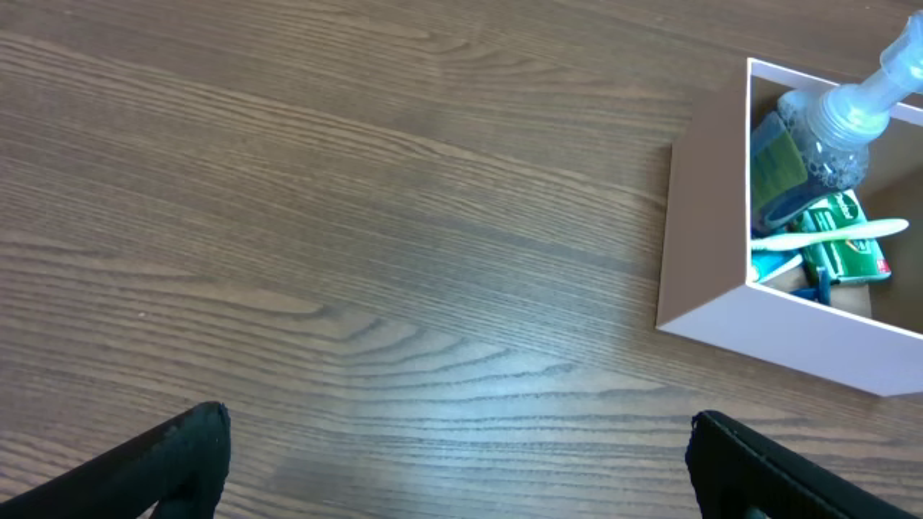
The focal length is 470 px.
**What side-to-side motion aligns the claw with the box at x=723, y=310 in centimetres?**
Right by 16.5 cm.

**how far left right up down to get on the bottle
Give it in centimetres.**
Right by 23.2 cm; up by 1.0 cm.

**what depth is the bottle at
Give it in centimetres.**
30.8 cm.

**How far forward until the jaws are level with the box in centimetres?**
18.1 cm.

